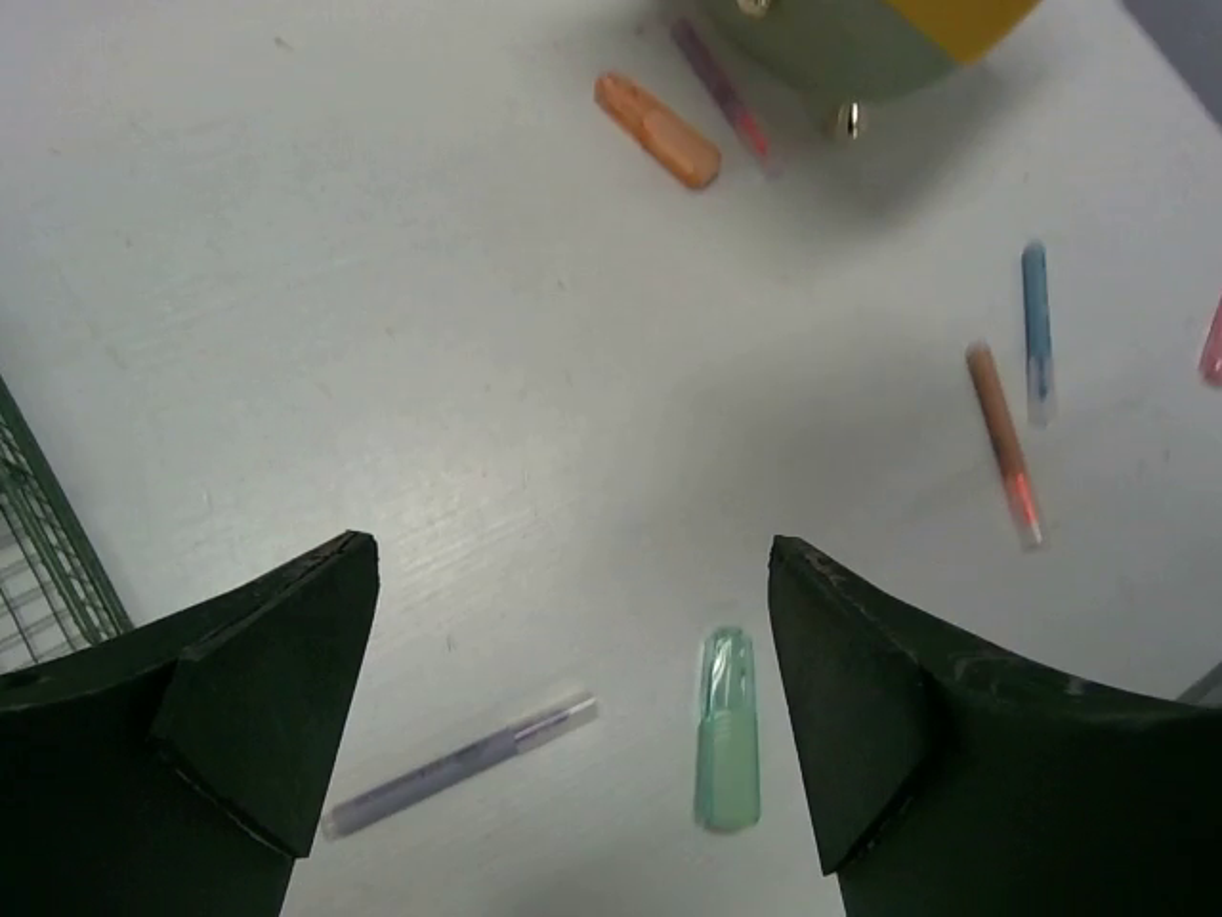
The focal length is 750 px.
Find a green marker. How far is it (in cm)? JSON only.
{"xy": [726, 755], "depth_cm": 32.6}
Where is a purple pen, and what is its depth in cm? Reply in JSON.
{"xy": [459, 768], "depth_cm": 31.0}
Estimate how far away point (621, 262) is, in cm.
40.1
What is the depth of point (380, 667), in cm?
31.7
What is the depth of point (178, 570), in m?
0.311
